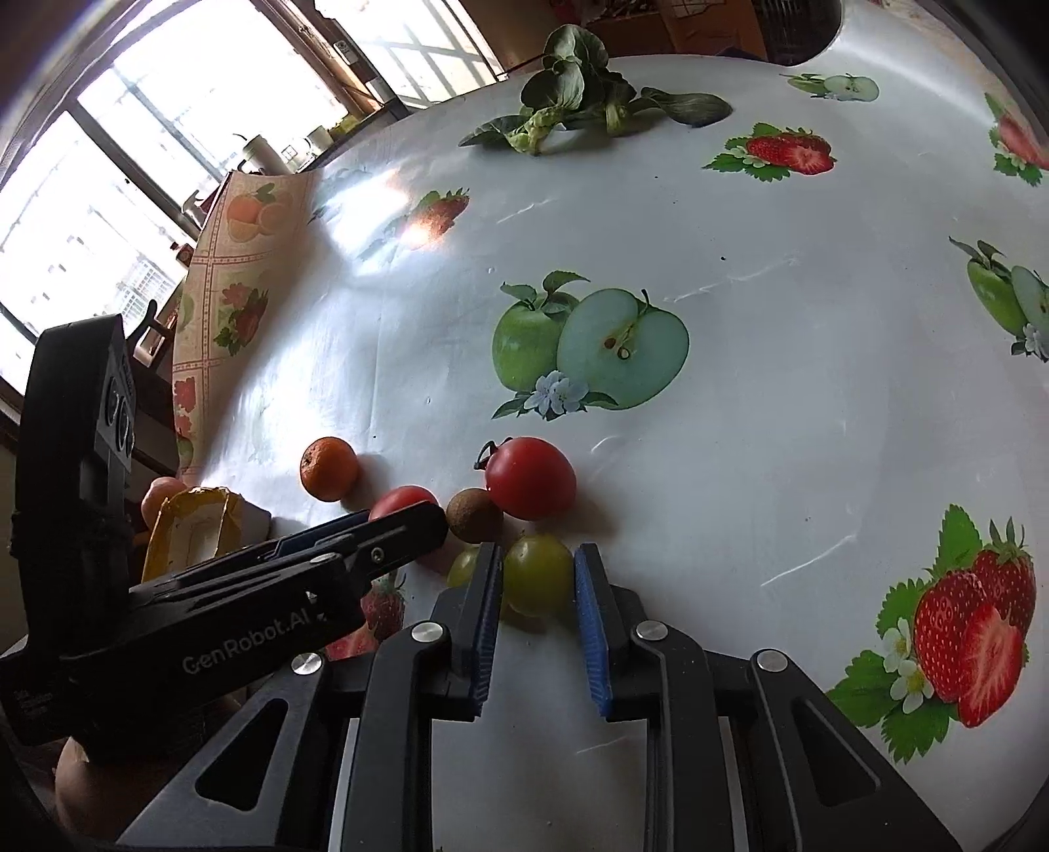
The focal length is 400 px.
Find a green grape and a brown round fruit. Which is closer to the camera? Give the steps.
Green grape: at (538, 575), depth ≈ 12.0 cm
Brown round fruit: at (473, 515), depth ≈ 14.8 cm
Comparison: 12.0 < 14.8
Closer to the camera: green grape
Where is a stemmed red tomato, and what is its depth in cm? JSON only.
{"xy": [531, 476], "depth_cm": 13.6}
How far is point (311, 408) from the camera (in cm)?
25.2
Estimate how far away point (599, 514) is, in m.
0.143
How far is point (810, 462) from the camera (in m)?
0.113
